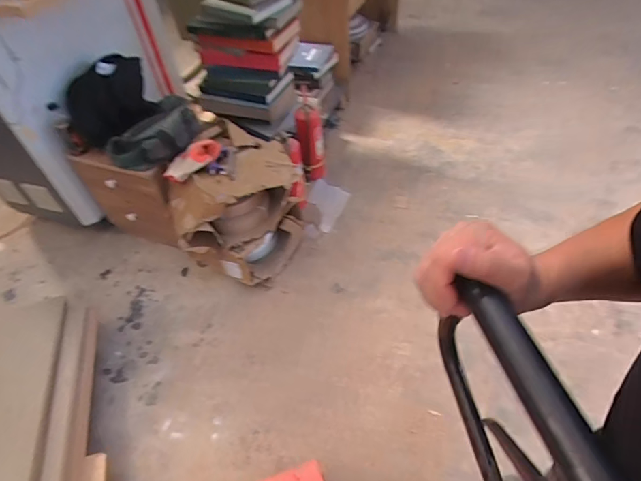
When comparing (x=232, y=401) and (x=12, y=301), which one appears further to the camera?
(x=12, y=301)

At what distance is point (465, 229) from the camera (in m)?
0.326

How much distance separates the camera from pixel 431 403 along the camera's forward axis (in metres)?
1.388

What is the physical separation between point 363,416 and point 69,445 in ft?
2.950

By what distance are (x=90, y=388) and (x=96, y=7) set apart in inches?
49.79

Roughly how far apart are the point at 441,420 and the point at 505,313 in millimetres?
1218

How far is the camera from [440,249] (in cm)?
31.4

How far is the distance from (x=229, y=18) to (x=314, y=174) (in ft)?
2.648

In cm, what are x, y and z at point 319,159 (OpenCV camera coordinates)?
(-0.6, -41.1, 202.4)

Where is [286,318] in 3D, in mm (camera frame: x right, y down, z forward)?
(-137, 315, 1618)

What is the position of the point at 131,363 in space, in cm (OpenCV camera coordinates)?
(-72.5, 47.1, 153.6)

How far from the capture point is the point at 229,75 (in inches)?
68.25

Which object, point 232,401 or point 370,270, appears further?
point 370,270

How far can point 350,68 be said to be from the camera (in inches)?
100.55

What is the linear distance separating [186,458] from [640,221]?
1.421m

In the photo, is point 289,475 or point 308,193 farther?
point 308,193

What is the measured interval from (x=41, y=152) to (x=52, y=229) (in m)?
0.476

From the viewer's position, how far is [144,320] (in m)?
1.644

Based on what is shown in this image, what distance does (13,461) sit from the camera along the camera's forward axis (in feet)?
3.748

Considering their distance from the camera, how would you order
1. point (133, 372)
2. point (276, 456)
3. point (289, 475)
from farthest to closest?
point (133, 372)
point (276, 456)
point (289, 475)

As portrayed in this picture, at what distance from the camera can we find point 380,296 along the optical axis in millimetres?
1673

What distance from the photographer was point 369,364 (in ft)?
4.914

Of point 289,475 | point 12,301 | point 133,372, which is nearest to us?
point 289,475
